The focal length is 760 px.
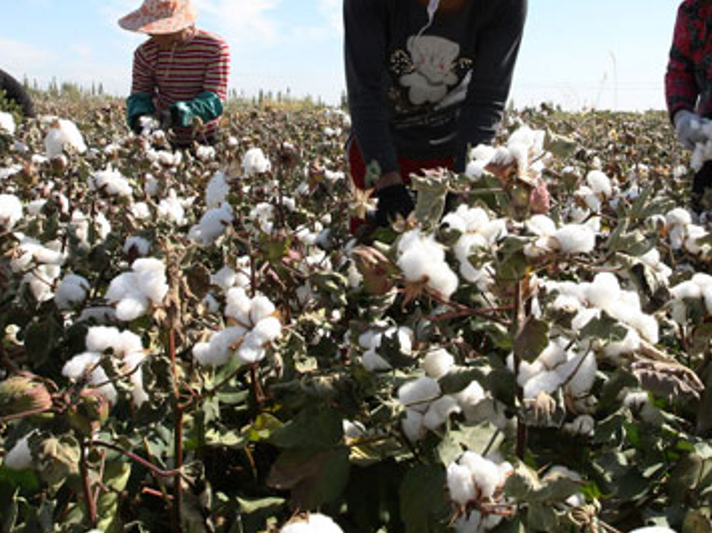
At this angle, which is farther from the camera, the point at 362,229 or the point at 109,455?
the point at 362,229

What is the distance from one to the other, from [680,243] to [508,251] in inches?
53.2

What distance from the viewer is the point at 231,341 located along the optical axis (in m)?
1.40

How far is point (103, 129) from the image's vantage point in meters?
5.13

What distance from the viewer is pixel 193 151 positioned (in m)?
5.08

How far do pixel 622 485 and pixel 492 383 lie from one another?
13.2 inches

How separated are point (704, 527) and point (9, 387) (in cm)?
91

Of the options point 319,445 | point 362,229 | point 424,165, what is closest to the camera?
point 319,445

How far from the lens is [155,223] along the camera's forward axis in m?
2.04

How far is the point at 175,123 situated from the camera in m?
4.82

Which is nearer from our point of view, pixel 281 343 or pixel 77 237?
pixel 281 343

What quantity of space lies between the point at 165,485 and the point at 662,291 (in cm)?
101

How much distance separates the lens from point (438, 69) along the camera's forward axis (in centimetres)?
327

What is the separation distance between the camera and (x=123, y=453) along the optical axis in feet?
4.32

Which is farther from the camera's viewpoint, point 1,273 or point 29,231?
point 29,231

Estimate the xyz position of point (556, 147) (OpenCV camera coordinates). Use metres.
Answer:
(0.36, -0.22, 1.35)

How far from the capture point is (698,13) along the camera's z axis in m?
3.74

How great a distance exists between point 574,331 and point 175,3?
4.89 m

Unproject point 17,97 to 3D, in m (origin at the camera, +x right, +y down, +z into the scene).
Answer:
(-3.50, -1.76, 8.03)

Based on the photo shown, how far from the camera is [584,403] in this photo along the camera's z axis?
4.21 feet

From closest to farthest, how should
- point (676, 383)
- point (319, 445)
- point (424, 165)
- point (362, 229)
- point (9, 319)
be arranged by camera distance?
point (676, 383) < point (319, 445) < point (9, 319) < point (362, 229) < point (424, 165)

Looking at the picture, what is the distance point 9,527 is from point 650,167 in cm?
503

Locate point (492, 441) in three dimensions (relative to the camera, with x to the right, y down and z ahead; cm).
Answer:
(21, 27, 120)
